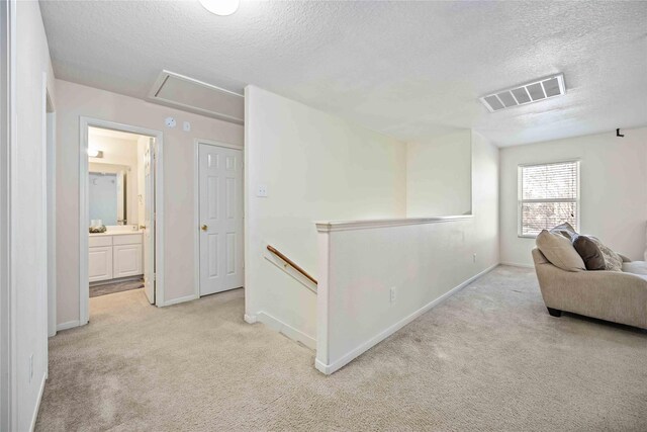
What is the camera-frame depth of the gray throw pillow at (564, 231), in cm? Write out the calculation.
Edge pixels: (554, 226), (576, 238)
Real span parallel to the image plane ≈ 30.0 cm
Span in the image = √((576 - 554)² + (238 - 226)²) = 25 px
Focal length ≈ 270 px
Distance from the camera = focal length · real span / span in the image = 270 · 30.0 / 25 = 324.0 cm
